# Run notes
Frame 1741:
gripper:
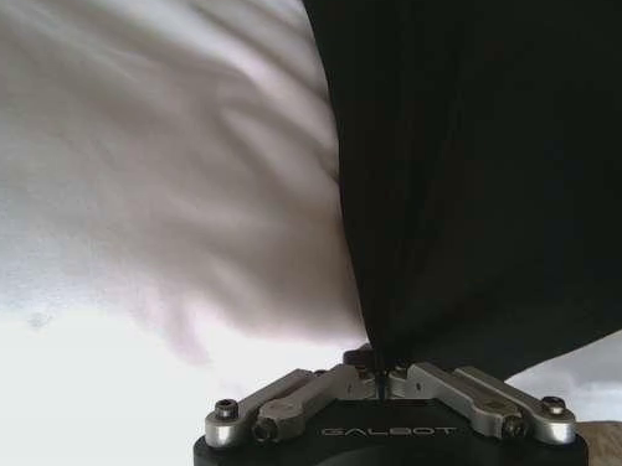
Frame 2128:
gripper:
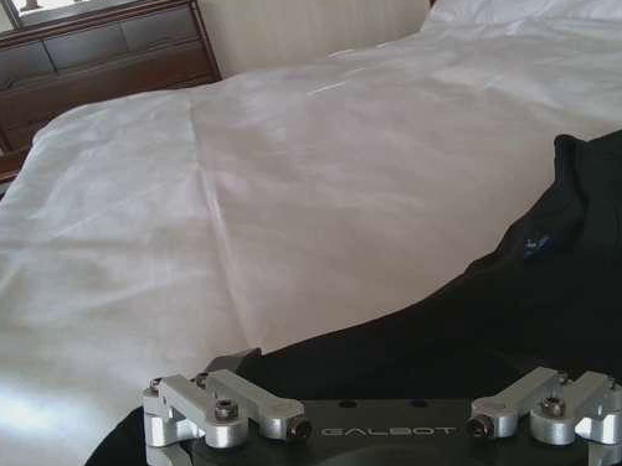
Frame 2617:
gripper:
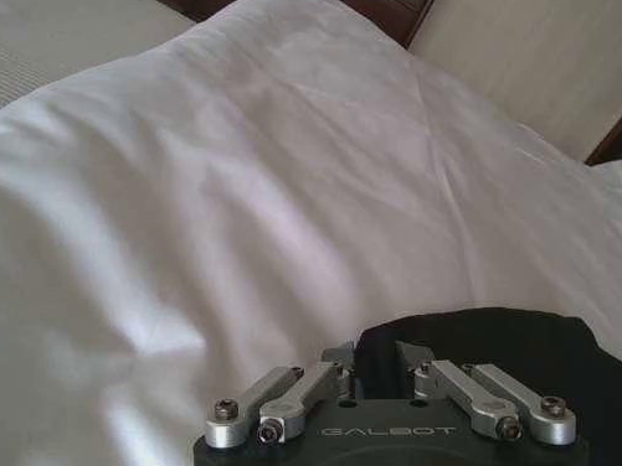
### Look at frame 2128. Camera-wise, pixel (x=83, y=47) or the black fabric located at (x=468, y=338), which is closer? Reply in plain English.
Between pixel (x=83, y=47) and the black fabric located at (x=468, y=338), the lens is nearest to the black fabric located at (x=468, y=338).

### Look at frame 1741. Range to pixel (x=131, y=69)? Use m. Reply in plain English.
The distance between the lens and pixel (x=131, y=69) is 0.204 m.

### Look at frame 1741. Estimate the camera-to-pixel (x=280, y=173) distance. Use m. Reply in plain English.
Pixel (x=280, y=173) lies at roughly 0.222 m from the camera.

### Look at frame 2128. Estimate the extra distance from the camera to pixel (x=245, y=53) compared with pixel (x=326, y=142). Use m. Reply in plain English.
The difference in camera distance, pixel (x=245, y=53) minus pixel (x=326, y=142), is 2.566 m.

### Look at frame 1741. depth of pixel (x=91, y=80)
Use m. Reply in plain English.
Seen from the camera, pixel (x=91, y=80) lies at a depth of 0.194 m.

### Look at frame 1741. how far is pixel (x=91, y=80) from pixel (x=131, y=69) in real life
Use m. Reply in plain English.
From pixel (x=131, y=69) to pixel (x=91, y=80) it is 0.017 m.

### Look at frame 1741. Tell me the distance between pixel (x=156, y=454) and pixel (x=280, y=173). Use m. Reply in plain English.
The vector from pixel (x=156, y=454) to pixel (x=280, y=173) has a length of 0.125 m.

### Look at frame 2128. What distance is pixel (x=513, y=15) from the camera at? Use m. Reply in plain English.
The depth of pixel (x=513, y=15) is 1.138 m.

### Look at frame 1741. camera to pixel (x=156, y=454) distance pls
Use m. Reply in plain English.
Pixel (x=156, y=454) is at a depth of 0.192 m.

